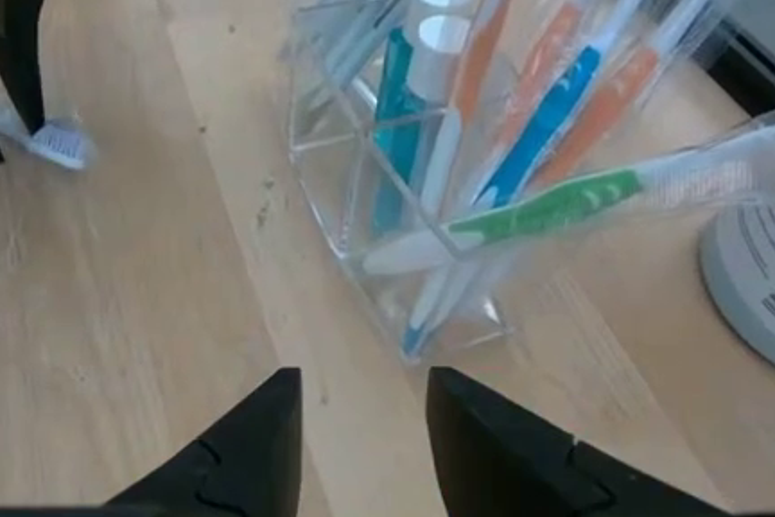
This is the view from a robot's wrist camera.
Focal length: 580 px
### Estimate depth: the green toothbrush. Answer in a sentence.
The camera sees the green toothbrush at a depth of 14.0 centimetres.

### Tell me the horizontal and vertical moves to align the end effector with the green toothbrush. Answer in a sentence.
The planar move that aligns the end effector with the green toothbrush is 8.3 centimetres to the right and 3.2 centimetres up.

